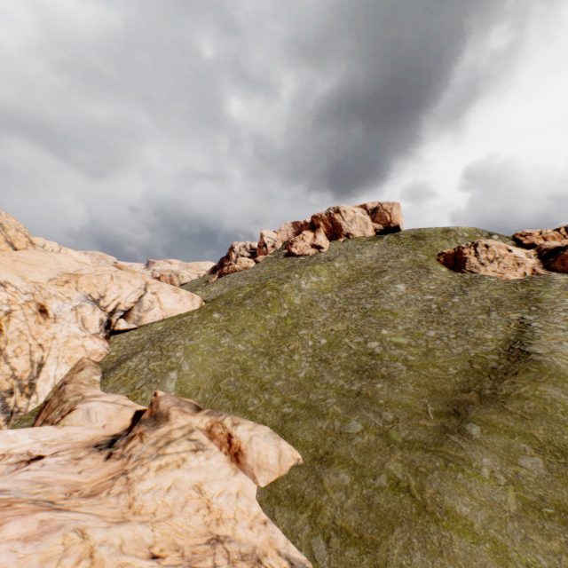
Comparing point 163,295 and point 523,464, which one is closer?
point 523,464

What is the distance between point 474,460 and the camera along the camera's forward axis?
13.9m

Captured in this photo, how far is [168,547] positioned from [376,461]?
34.5ft

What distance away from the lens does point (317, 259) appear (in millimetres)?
71750

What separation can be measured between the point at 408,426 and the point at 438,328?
17108mm

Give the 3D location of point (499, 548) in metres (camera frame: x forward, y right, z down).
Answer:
(10.33, 7.83, 9.60)

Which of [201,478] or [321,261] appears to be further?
[321,261]

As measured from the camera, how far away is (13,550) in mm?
7070

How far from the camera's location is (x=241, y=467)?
51.6 feet

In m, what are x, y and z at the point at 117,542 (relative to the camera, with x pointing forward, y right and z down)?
(8.14, -4.77, 7.42)

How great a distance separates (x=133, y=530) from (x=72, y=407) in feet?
53.3

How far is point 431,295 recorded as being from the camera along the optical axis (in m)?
41.0

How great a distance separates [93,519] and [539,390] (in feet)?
75.2

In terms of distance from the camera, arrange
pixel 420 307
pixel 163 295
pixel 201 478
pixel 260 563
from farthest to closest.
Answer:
pixel 163 295
pixel 420 307
pixel 201 478
pixel 260 563

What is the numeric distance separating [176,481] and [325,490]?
23.5ft

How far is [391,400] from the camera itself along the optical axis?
2030 cm

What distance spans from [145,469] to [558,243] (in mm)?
60041

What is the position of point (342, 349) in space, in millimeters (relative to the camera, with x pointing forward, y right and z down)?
(30516, 6246, 7009)

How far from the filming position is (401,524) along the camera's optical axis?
11.4 meters

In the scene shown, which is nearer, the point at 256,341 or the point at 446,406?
the point at 446,406

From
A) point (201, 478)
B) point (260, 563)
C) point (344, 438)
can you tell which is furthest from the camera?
point (344, 438)

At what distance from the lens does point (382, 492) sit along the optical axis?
13086mm

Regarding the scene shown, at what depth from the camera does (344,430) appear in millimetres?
18141
